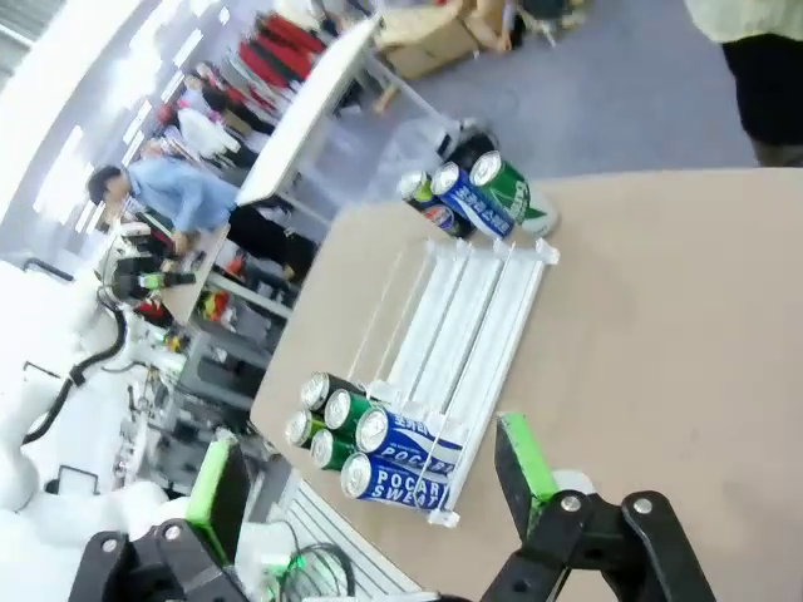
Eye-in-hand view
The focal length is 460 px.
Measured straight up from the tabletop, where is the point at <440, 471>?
0.037 m
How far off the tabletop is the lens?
0.451 m
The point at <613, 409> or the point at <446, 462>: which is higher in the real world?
The point at <446, 462>
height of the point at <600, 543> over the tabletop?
0.348 m
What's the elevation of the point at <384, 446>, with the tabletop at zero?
0.136 m
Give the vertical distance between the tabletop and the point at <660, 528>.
0.344 m
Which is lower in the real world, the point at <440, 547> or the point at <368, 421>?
The point at <440, 547>
